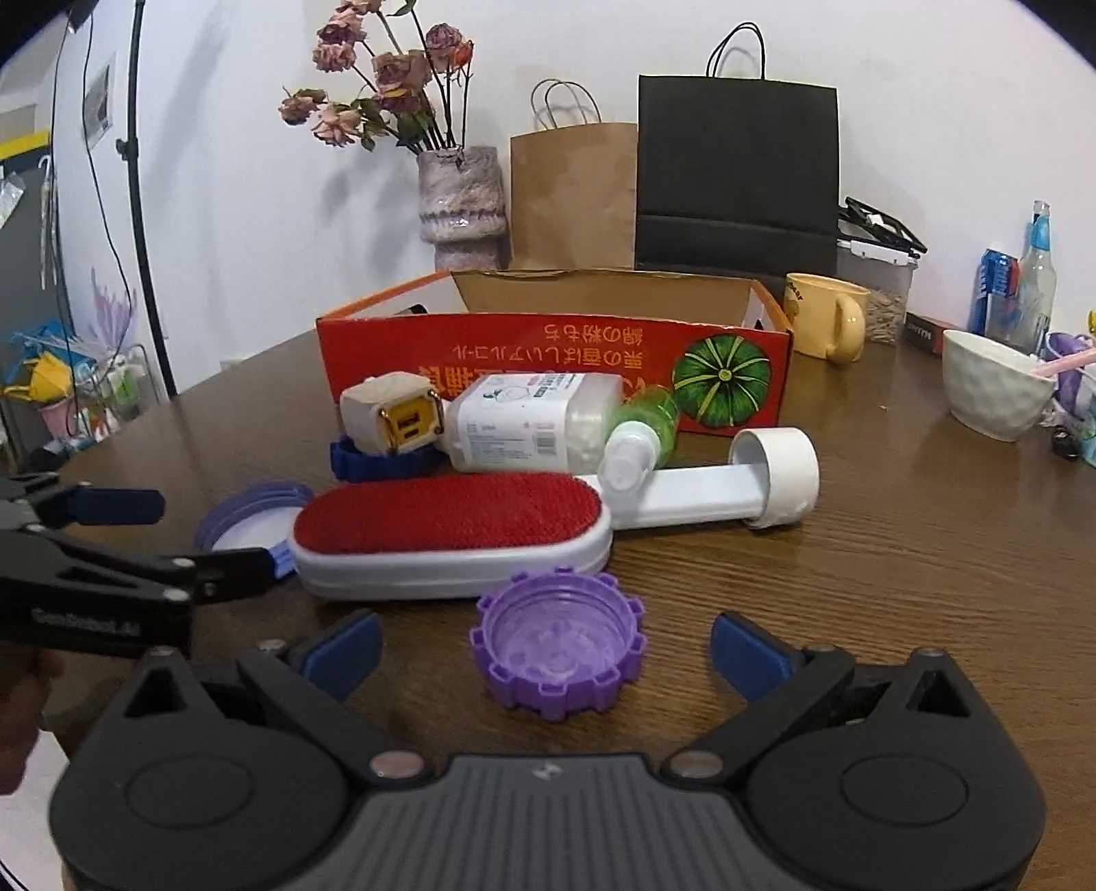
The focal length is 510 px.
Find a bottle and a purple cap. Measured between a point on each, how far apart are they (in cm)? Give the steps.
Bottle: at (644, 425), depth: about 21.4 cm
Purple cap: at (557, 641), depth: about 14.9 cm
Difference in the image plane: about 8.3 cm
Depth difference = 21.4 - 14.9 = 6.5 cm
Total distance = sqrt(difference in the image plane^2 + depth difference^2) = sqrt(8.3^2 + 6.5^2) = 10.5 cm
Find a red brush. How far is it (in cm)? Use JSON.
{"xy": [436, 536], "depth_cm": 18.0}
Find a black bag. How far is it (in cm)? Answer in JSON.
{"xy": [736, 181], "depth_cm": 49.2}
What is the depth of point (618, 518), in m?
0.205
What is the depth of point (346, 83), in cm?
67.2
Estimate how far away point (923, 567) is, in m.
0.189
